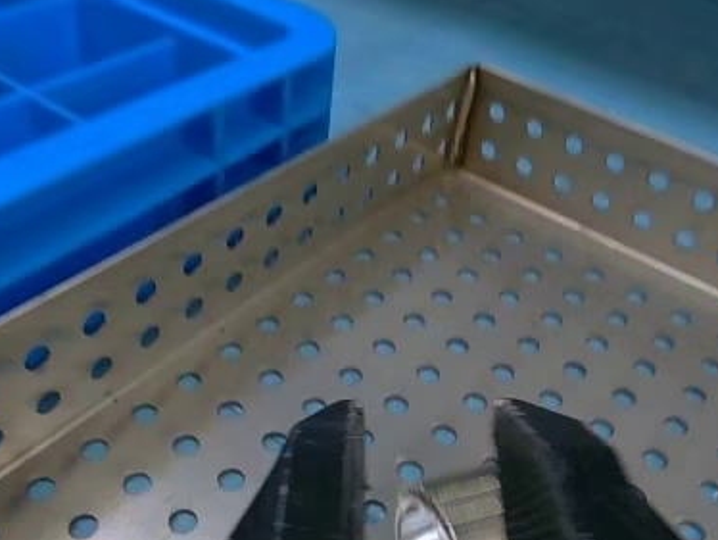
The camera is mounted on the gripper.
- depth at the steel tray @ 214,510: 6.6 inches.
- depth to pixel 498,421: 3.9 inches.
- Euclidean distance pixel 498,421 to pixel 473,341: 4.9 inches.
- range delta pixel 473,341 minus pixel 388,523: 2.1 inches.
- Euclidean distance pixel 690,20 to the steel tray @ 214,510: 16.0 inches.
